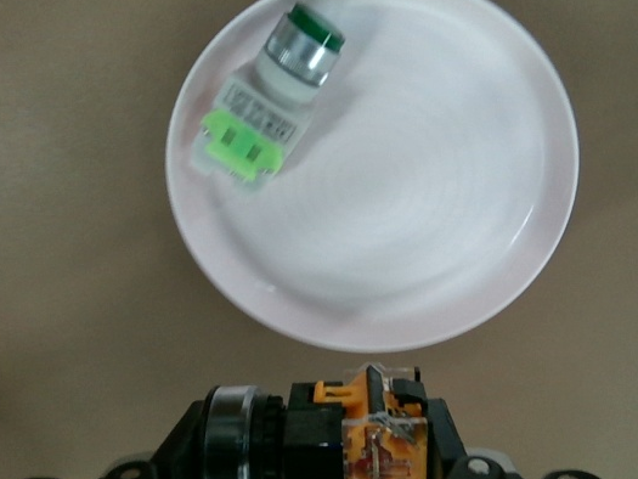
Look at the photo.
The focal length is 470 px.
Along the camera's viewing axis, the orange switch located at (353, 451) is 12.9 cm out.
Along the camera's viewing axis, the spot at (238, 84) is 18.4 cm out.
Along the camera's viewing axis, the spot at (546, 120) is 19.6 cm out.
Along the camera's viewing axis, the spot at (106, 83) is 22.1 cm out.
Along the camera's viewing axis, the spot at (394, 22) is 19.0 cm out.
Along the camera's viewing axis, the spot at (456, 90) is 20.2 cm out.
